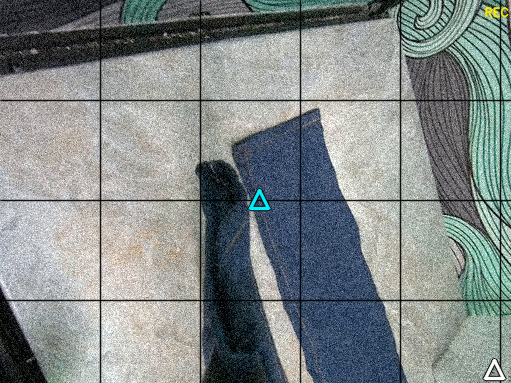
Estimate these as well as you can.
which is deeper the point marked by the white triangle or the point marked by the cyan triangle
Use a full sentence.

Between the point marked by the white triangle and the point marked by the cyan triangle, the object deeper in the scene is the point marked by the white triangle.

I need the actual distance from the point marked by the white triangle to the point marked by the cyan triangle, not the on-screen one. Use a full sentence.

The real-world distance between the point marked by the white triangle and the point marked by the cyan triangle is approximately 50.7cm.

